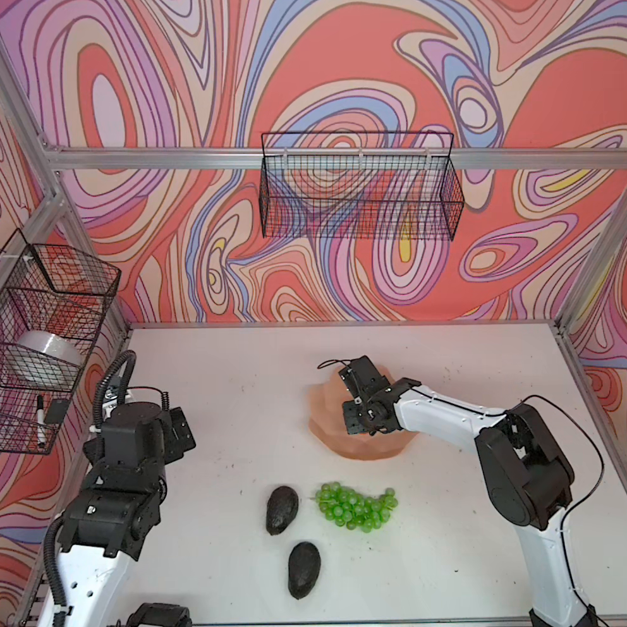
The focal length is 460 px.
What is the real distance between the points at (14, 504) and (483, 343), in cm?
109.3
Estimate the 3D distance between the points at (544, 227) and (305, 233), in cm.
55.6
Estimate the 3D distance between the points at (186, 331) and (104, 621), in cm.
89.3
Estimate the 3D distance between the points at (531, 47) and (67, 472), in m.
1.230
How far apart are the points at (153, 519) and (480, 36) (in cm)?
91.7
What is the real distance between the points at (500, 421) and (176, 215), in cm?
81.6
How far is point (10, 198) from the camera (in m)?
0.835
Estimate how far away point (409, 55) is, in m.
0.820
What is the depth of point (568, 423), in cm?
58.8
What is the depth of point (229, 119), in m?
0.887
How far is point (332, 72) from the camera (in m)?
0.836
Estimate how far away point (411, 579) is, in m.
0.832
